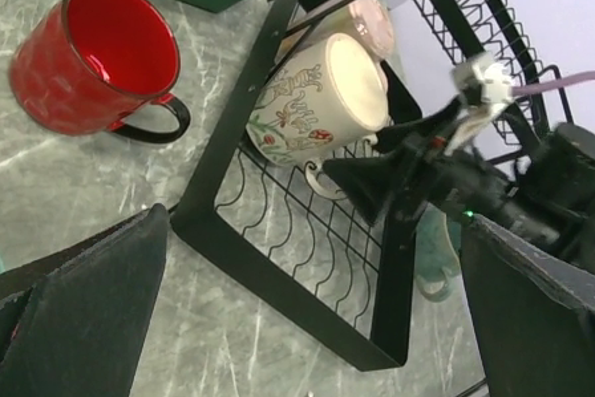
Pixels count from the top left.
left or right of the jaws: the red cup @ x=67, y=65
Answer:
That's left.
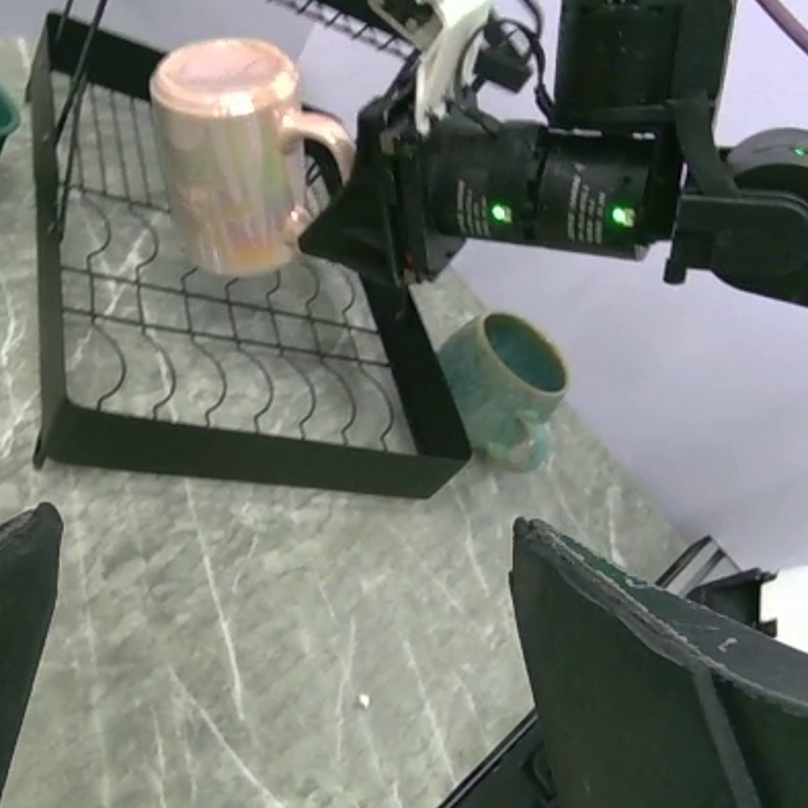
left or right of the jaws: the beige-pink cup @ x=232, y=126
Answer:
That's left.
